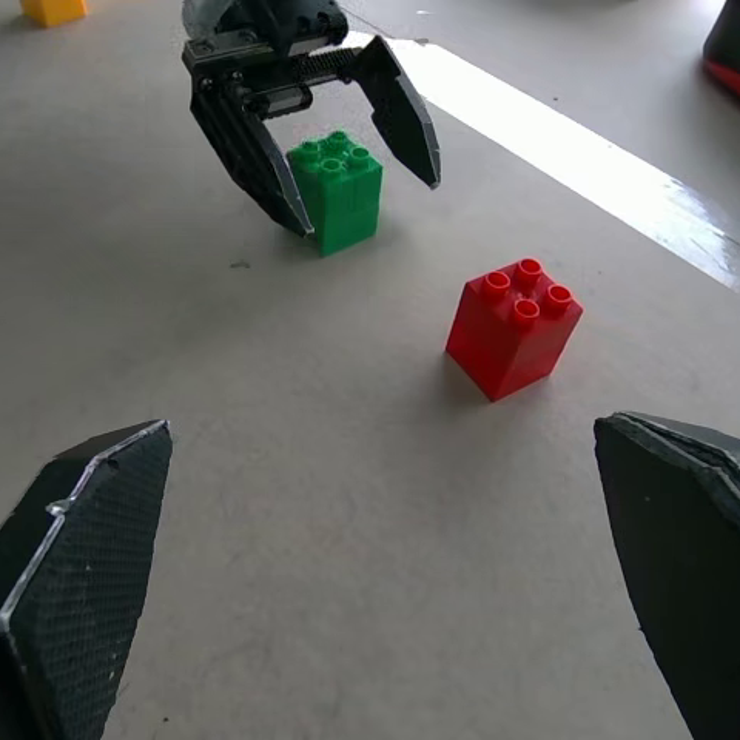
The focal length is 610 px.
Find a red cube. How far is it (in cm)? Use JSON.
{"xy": [518, 316], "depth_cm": 20.3}
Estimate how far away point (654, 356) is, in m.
0.245
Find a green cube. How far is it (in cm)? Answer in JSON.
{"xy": [336, 173], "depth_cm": 24.8}
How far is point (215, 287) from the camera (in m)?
0.258
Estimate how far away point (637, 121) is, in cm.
36.3
